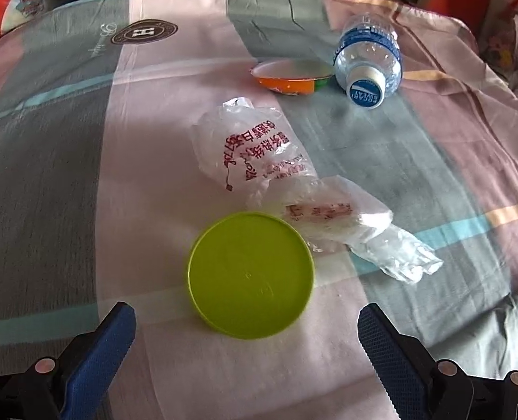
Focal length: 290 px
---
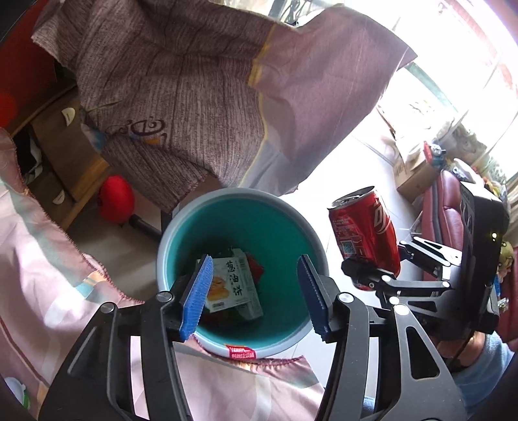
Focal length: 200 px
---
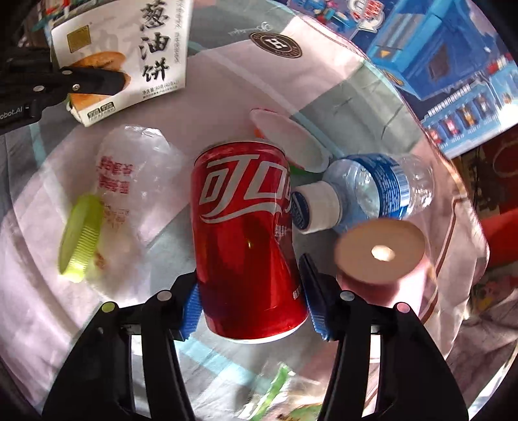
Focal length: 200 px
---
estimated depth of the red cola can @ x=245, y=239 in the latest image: 0.078 m.
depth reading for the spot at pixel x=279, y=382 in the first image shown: 0.112 m.
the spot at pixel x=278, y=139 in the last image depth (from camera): 0.141 m.
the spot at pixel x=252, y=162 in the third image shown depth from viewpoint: 0.085 m.
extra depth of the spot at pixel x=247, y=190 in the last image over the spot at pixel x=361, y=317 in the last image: 0.024 m.
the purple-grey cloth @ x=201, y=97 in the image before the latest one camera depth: 0.293 m.
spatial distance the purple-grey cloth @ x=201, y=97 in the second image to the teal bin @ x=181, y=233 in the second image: 0.227 m.
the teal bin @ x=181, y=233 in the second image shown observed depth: 0.262 m.
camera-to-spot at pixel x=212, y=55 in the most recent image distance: 0.175 m.
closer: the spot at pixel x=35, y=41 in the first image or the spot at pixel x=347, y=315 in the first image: The spot at pixel x=347, y=315 in the first image.
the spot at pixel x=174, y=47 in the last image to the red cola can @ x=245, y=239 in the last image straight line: 0.148 m.
